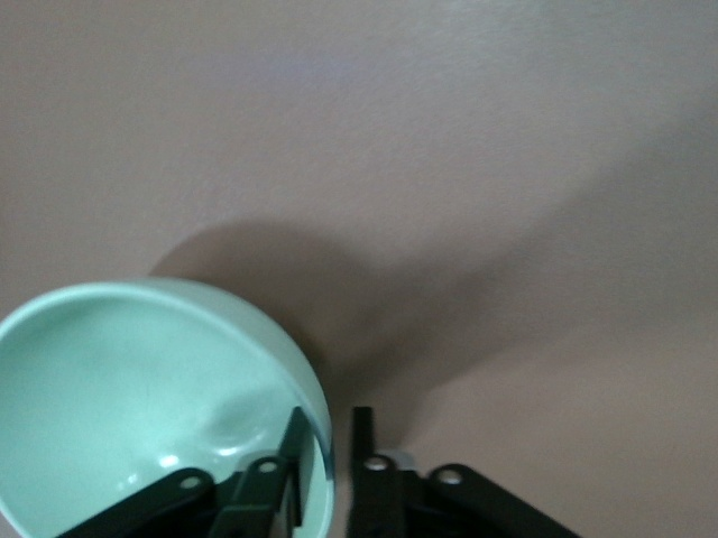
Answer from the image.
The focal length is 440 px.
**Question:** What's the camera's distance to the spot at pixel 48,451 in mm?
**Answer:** Estimated at 170 millimetres.

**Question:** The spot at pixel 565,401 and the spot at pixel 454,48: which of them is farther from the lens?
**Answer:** I think the spot at pixel 565,401.

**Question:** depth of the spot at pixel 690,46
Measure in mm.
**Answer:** Its depth is about 146 millimetres.

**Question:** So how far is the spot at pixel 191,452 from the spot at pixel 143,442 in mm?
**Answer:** Just about 21 millimetres.

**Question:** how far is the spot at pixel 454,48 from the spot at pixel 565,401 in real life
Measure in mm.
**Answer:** Close to 151 millimetres.

